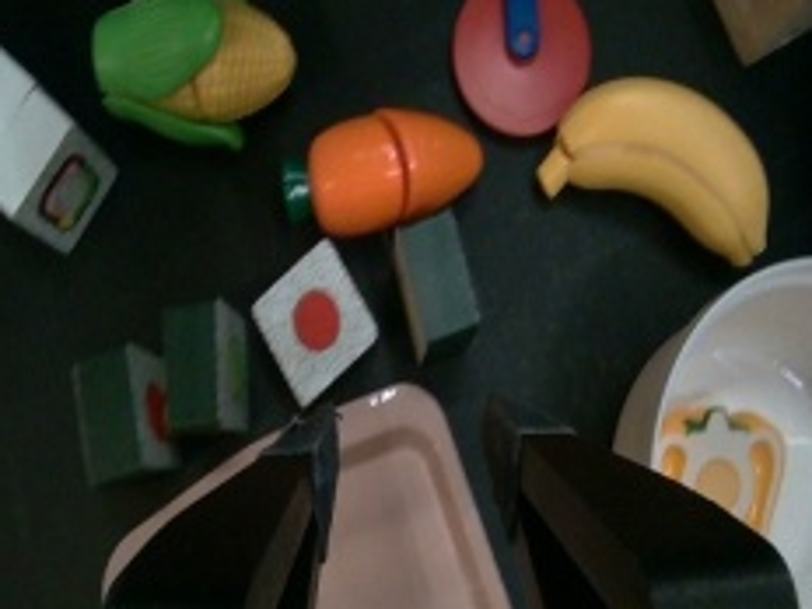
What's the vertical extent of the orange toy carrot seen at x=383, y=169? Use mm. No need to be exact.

31 millimeters.

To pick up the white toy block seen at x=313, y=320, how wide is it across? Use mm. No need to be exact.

36 millimeters.

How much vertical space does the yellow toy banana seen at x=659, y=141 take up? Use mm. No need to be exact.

29 millimeters.

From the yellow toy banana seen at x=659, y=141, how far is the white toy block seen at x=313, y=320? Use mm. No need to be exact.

147 millimeters.

